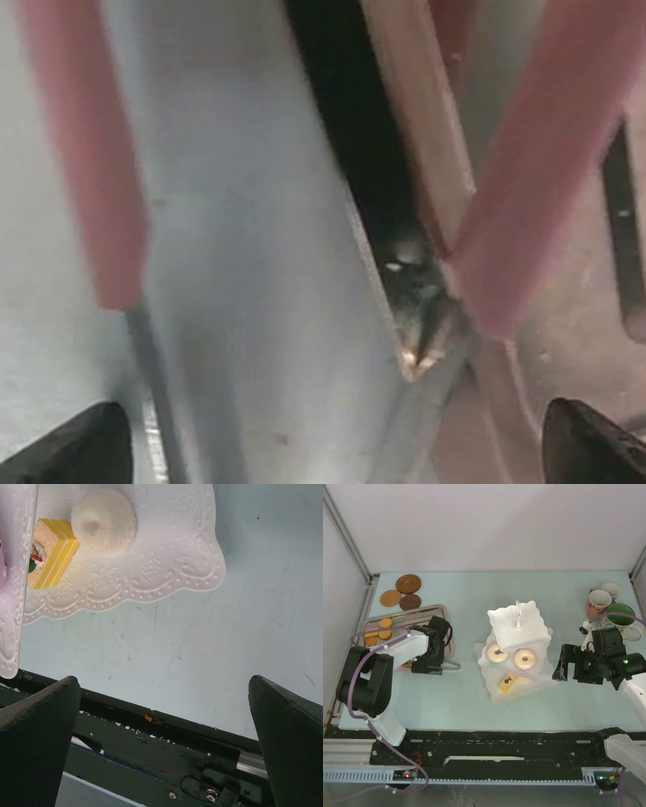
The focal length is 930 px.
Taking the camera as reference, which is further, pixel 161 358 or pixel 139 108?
pixel 161 358

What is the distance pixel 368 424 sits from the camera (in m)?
0.165

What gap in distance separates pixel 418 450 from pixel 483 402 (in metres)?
0.019

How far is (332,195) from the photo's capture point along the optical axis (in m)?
0.141

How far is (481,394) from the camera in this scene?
6.22 inches

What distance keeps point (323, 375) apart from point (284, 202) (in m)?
0.034

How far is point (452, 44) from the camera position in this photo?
0.433ft

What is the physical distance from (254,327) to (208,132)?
3.4 centimetres

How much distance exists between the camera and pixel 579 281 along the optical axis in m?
0.159

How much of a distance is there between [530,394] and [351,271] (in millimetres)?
45

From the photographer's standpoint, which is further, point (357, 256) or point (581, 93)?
point (357, 256)

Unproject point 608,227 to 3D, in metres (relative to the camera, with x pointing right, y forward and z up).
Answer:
(0.048, 0.155, 0.002)

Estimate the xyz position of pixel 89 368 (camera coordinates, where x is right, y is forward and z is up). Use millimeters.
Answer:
(-37, 146, -20)

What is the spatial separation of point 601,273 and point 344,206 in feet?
0.160

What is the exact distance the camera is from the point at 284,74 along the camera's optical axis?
5.12 inches

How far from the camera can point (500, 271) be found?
118mm

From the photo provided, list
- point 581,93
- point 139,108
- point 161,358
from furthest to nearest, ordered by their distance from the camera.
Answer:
point 161,358 > point 139,108 > point 581,93

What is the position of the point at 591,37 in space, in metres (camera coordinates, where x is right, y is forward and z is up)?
(0.027, 0.096, 0.021)

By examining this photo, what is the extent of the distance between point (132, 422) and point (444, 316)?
0.054 meters

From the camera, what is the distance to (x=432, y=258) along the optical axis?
13.9 cm

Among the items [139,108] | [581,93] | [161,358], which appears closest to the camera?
[581,93]

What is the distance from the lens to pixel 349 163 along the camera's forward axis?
0.133 m
